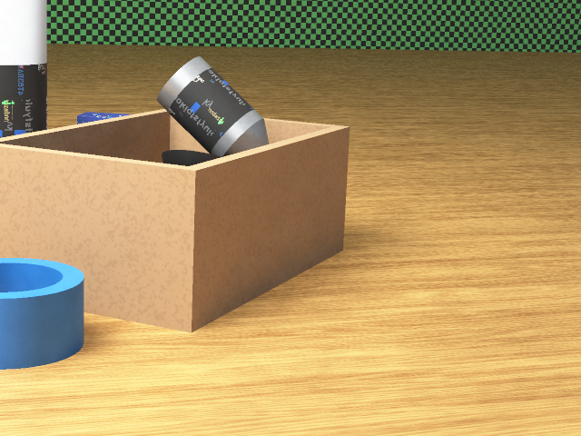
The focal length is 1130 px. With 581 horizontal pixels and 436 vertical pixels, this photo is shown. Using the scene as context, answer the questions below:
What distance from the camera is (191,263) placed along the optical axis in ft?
2.673

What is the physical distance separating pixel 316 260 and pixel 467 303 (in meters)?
0.161

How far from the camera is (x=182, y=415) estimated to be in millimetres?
671

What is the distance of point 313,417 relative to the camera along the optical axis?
678 mm

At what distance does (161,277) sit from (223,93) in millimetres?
227

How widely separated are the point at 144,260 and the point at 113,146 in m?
0.241

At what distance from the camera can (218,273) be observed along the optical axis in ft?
2.799

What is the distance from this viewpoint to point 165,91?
3.256ft

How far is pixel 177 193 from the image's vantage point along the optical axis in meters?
0.809

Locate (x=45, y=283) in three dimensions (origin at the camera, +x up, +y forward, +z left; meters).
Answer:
(-0.047, 0.807, 0.175)

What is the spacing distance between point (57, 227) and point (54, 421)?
235mm

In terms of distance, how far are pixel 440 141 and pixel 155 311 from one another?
109.8 centimetres

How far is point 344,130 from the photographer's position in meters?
1.056

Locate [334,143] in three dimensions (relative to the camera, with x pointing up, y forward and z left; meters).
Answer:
(0.068, 1.037, -0.040)

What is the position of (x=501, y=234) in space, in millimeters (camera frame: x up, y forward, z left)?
(-18, 1192, -221)

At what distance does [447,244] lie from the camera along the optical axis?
113.6 centimetres

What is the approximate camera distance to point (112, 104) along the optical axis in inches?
85.68
